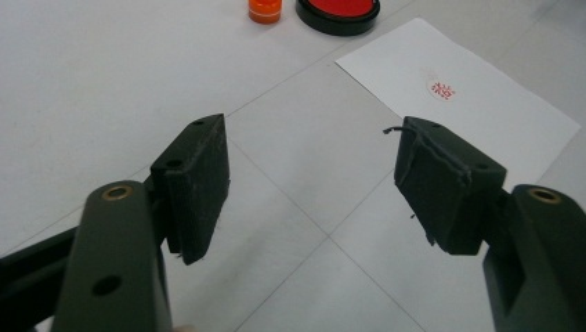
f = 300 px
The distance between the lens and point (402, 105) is 20.2 cm.
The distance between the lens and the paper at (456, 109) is 20.7 cm.
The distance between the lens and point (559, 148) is 20.0 cm.
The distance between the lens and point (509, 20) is 27.6 cm.
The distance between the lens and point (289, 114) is 18.7 cm.
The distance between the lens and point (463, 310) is 13.9 cm.
